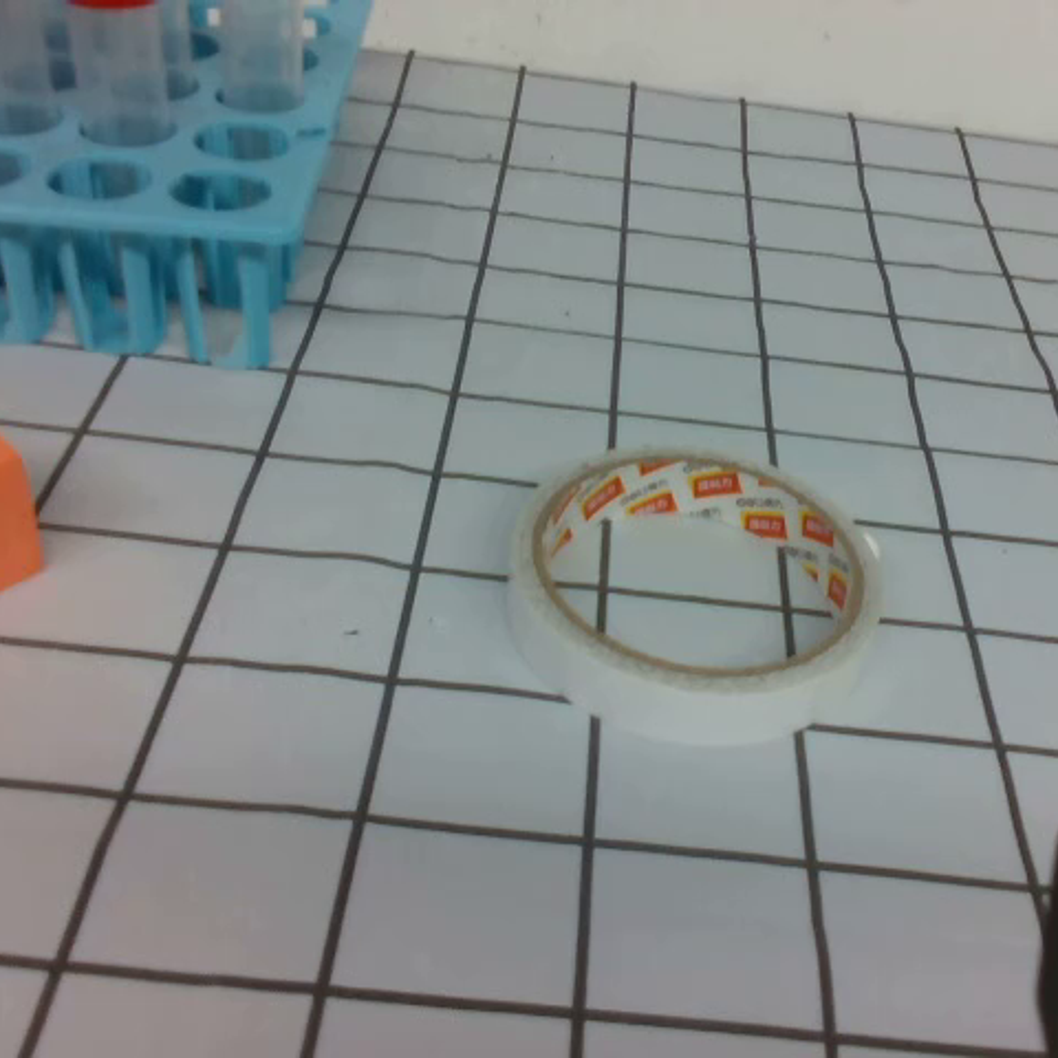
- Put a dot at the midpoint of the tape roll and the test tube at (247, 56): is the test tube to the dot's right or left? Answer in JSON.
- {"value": "left"}
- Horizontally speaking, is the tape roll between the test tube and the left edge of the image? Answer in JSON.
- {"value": "no"}
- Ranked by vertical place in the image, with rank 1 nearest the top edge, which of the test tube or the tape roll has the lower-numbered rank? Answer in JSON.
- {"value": "the test tube"}
